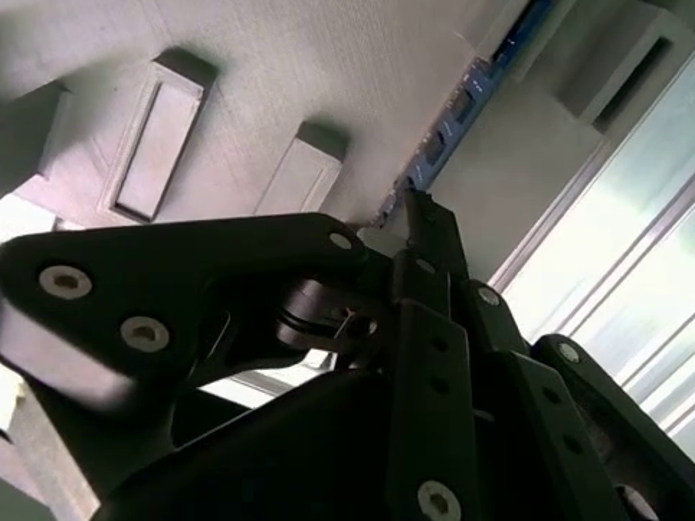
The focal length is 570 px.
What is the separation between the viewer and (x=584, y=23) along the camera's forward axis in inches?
6.62

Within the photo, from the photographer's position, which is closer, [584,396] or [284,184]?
[584,396]

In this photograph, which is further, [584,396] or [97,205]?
[97,205]

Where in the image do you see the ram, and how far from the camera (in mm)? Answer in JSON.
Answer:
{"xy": [474, 94], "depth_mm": 162}

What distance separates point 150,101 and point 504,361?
0.433 ft

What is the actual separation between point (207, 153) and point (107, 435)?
13.6cm

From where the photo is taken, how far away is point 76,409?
2.91 inches

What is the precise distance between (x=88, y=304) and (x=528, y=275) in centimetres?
17.8

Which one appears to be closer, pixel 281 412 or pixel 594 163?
pixel 281 412

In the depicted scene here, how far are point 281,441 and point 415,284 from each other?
1.99 inches

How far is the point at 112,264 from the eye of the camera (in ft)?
0.280

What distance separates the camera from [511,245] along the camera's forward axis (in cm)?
21.0

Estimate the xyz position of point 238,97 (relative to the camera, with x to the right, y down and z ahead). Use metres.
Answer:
(-0.035, -0.052, 0.184)

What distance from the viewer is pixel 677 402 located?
9.93 inches

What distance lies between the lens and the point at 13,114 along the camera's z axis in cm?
16.3

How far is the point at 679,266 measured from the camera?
215mm

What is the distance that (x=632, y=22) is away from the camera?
0.155m

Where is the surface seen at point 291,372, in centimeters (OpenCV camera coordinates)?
(-2.5, 5.0, 25.7)
